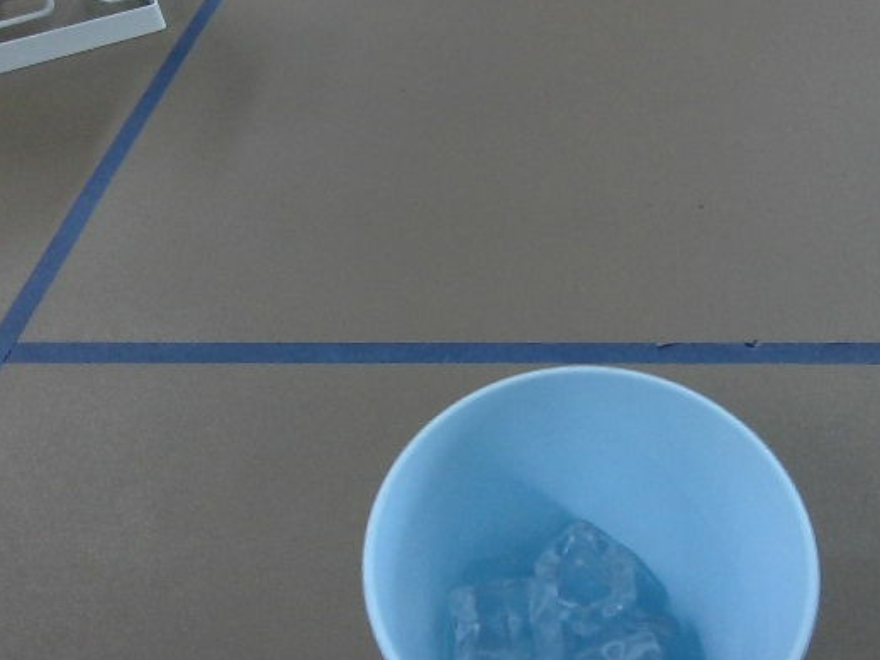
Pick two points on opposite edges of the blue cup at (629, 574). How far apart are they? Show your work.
True span ≈ 7.7 cm
Edges: (363, 574), (818, 574)
Span in pixels = 818 - 363 = 455 px
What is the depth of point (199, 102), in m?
0.38
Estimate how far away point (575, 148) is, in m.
0.35
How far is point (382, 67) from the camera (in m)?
0.40
